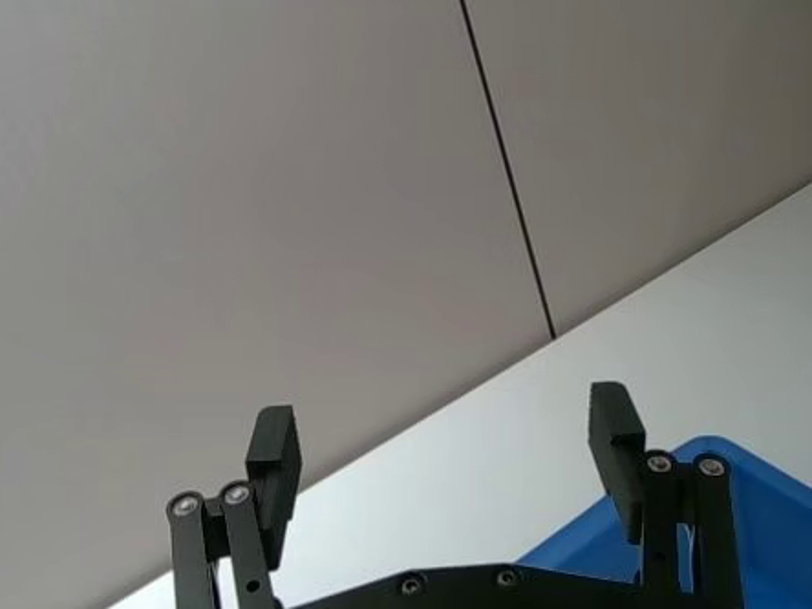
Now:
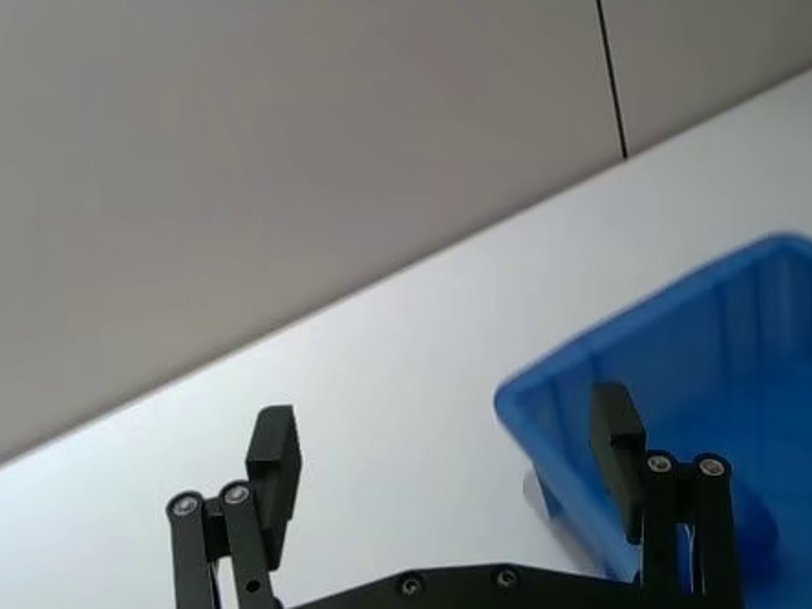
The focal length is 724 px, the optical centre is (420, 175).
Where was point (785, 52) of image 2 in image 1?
[692, 224]
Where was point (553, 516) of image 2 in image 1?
out of view
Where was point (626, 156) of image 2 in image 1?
[553, 335]
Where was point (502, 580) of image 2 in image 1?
on the gripper
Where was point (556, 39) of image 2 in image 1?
[472, 230]
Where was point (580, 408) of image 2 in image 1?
out of view
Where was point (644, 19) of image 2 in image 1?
[556, 204]
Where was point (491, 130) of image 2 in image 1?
[413, 325]
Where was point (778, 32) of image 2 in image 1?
[682, 206]
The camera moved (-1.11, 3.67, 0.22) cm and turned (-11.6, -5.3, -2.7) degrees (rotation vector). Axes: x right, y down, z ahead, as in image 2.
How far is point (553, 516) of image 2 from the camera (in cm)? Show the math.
In image 1: out of view, so can't triangulate
Depth by eye: about 33.7 cm
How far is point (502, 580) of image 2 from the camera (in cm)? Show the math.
In image 1: it moves with the camera, so can't triangulate
Depth by eye: about 12.8 cm
